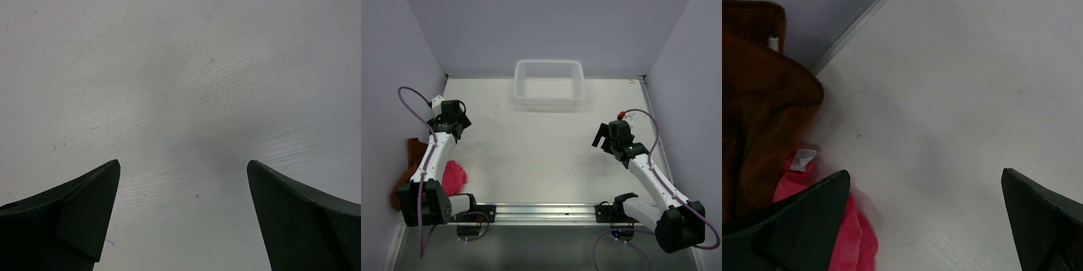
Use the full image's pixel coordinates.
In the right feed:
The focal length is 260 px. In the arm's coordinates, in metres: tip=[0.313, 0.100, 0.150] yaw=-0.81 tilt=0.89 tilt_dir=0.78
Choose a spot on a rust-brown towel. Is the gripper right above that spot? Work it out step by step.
Rust-brown towel: at (761, 102)
Going straight down, the gripper lands at: (933, 158)
Error right in the picture ≈ -0.163 m
Error up in the picture ≈ 0.056 m
Picture right, in the arm's axes = (cos(yaw), sin(yaw)) = (cos(-0.81), sin(-0.81)) = (0.689, -0.724)
Picture up, in the arm's axes = (-sin(yaw), cos(yaw)) = (0.724, 0.689)
Move = error right · picture right + error up · picture up = -0.163 · (0.689, -0.724) + 0.056 · (0.724, 0.689) = (-0.072, 0.157) m
New position = tip + move = (0.313, 0.100) + (-0.072, 0.157) = (0.241, 0.257) m
Distance to move = √((-0.072)² + 0.157²) = 0.173 m
Lined up (within 0.02 m)? 0.173 ≥ 0.02, so no
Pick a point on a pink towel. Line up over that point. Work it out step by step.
Pink towel: at (853, 249)
Going straight down, the gripper lands at: (933, 158)
Error right in the picture ≈ -0.073 m
Error up in the picture ≈ -0.081 m
Picture right, in the arm's axes = (cos(yaw), sin(yaw)) = (cos(-0.81), sin(-0.81)) = (0.689, -0.724)
Picture up, in the arm's axes = (-sin(yaw), cos(yaw)) = (0.724, 0.689)
Move = error right · picture right + error up · picture up = -0.073 · (0.689, -0.724) + (-0.081) · (0.724, 0.689) = (-0.109, -0.003) m
New position = tip + move = (0.313, 0.100) + (-0.109, -0.003) = (0.204, 0.097) m
Distance to move = √((-0.109)² + (-0.003)²) = 0.109 m
Lined up before the move (within 0.02 m)? 0.109 ≥ 0.02, so no
